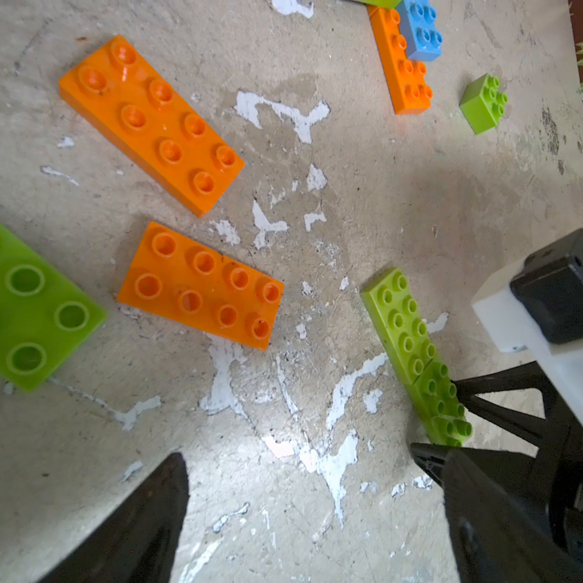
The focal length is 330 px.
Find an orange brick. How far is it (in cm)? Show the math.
Pixel: (117, 92)
Edges: (125, 153), (181, 97)
Apparent size = √((181 − 125)² + (153 − 97)²) = 79 px
True size ≈ 3.2 cm
Distance = focal length × true size / apparent size = 330 × 3.2 / 79 = 13.4 cm
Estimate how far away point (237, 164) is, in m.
0.15
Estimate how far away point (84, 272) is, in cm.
12.1
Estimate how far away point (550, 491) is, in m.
0.14
